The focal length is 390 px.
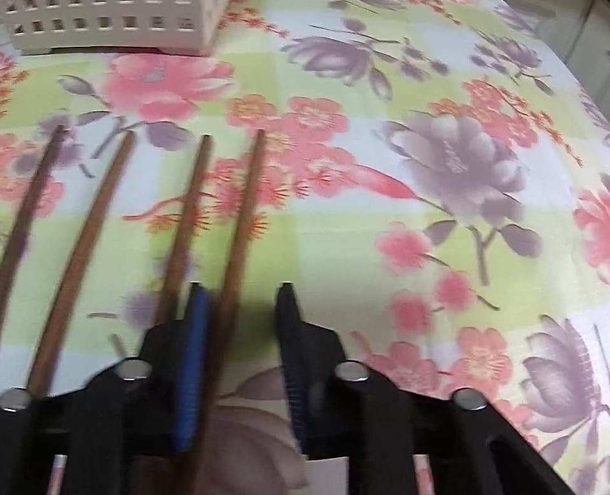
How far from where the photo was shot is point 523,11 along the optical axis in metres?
0.40

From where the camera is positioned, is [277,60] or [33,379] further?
[277,60]

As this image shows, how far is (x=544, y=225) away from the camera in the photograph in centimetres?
17.3

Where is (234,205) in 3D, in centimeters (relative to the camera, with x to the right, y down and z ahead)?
(-2.8, -1.7, 15.3)

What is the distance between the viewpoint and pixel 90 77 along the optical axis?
182 millimetres

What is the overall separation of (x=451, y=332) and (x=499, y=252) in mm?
48

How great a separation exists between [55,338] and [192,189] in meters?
0.08

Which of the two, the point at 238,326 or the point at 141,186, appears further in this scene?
the point at 141,186

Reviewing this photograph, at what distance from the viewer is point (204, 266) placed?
0.14 meters

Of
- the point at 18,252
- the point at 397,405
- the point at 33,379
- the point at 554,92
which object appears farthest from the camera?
the point at 554,92

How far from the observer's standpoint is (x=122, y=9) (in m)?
0.17

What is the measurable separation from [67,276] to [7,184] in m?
0.06

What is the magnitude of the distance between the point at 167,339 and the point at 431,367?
9.2 centimetres

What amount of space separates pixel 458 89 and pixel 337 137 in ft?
0.33

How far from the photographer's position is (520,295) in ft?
0.50

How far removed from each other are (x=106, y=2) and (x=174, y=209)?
13.1 cm

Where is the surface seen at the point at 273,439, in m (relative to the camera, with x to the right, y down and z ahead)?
(-0.008, 0.061, 0.113)

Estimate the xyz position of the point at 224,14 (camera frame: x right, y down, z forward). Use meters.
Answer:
(-0.051, -0.160, 0.230)

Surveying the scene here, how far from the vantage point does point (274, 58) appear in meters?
0.21

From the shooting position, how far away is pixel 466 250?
0.16m

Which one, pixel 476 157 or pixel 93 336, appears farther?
pixel 476 157

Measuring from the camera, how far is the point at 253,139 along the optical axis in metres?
0.17

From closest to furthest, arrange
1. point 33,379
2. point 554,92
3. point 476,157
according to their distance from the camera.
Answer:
point 33,379
point 476,157
point 554,92
